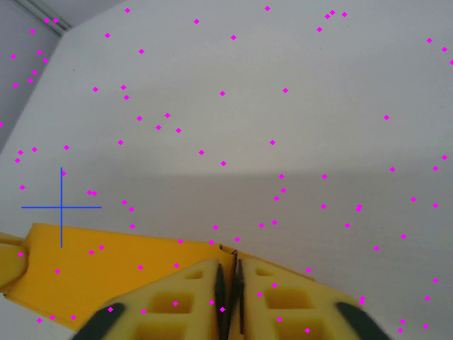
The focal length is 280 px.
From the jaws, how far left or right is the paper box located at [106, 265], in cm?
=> 5.8 cm left
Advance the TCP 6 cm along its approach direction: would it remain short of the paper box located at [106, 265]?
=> no
